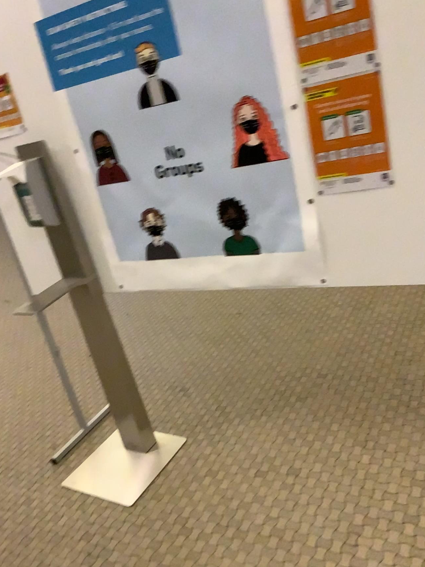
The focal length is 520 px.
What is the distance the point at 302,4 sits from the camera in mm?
1306

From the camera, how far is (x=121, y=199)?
1.81 metres

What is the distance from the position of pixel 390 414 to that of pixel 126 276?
1.20 meters

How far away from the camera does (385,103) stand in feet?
4.30

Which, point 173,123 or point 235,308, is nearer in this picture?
point 173,123

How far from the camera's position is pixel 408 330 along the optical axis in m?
2.69

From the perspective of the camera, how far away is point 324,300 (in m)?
3.29

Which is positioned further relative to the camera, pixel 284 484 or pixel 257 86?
pixel 284 484

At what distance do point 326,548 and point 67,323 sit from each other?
279 cm

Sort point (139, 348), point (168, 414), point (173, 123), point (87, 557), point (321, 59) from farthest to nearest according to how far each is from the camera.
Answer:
point (139, 348) > point (168, 414) > point (87, 557) > point (173, 123) > point (321, 59)

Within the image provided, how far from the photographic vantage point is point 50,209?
6.29 ft

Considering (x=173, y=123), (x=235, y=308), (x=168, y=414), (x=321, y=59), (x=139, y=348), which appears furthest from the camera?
(x=235, y=308)

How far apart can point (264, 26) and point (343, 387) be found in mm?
1605

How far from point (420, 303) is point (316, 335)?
591mm

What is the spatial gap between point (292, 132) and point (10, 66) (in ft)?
3.42

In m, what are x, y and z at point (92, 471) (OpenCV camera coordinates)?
(-0.52, 0.81, 2.27)

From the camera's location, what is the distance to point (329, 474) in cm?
192

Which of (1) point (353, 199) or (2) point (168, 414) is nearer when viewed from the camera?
(1) point (353, 199)

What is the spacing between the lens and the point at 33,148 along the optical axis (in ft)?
6.20

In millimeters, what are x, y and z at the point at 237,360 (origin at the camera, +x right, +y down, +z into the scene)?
(138, 419, 2863)

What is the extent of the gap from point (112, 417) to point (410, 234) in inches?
61.6

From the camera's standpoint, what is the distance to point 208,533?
1808 mm

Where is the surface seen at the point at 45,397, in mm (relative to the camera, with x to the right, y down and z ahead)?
(-963, 656, 3035)
